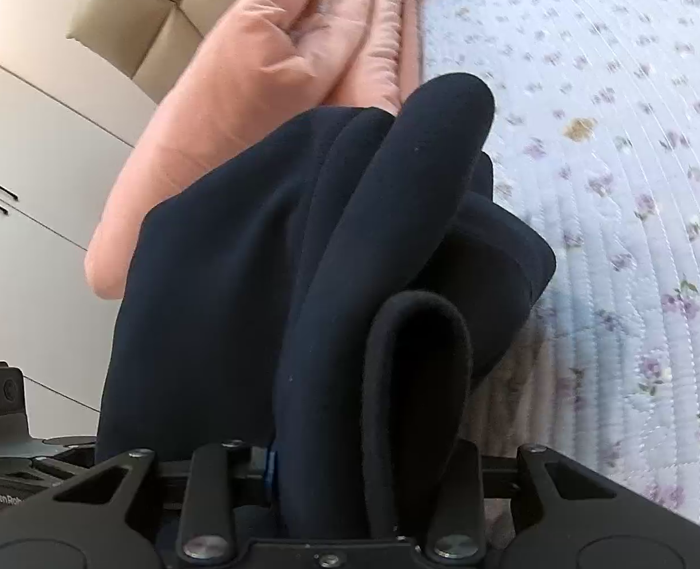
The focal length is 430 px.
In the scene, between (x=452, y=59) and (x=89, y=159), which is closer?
(x=452, y=59)

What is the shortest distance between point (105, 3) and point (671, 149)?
1089 mm

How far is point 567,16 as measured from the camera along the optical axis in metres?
0.28

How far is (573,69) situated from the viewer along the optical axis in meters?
0.26

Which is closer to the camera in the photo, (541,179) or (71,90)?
(541,179)

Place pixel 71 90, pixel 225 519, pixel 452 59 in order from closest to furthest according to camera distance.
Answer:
1. pixel 225 519
2. pixel 452 59
3. pixel 71 90

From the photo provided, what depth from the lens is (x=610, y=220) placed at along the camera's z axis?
189 mm

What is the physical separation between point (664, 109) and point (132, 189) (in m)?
0.49

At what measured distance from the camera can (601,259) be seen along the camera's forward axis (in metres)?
0.18

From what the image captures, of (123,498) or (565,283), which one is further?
(565,283)

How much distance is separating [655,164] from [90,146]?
5.493 feet

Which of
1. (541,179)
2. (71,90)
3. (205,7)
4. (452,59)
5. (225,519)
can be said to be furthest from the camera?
(71,90)

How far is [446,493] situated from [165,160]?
1.297 feet

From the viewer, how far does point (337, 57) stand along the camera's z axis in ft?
1.07

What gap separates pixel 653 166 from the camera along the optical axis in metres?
0.18

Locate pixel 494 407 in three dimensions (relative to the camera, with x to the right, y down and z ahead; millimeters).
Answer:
(70, 58, 191)

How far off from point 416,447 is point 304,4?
42.6 cm

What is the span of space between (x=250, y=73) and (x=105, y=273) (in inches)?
15.69

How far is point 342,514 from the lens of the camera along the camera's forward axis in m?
0.07

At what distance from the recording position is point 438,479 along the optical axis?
0.07 m

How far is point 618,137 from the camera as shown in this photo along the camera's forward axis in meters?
0.20

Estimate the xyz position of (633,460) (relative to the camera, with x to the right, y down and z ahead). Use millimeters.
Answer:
(113, 66, 129)

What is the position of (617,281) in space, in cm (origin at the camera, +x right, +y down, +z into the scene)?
(12.7, -0.4, 17.3)
